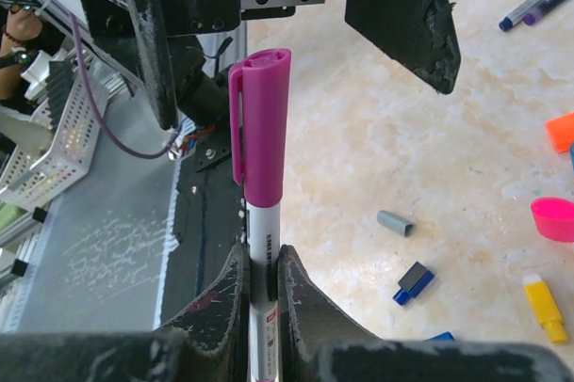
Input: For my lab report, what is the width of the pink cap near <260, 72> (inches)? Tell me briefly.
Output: 0.5 inches
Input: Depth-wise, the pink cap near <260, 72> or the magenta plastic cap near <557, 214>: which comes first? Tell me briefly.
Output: The pink cap is nearer.
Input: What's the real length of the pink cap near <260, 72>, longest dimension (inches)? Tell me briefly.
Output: About 1.6 inches, I think.
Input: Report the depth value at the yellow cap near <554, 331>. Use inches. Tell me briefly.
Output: Approximately 9.0 inches.
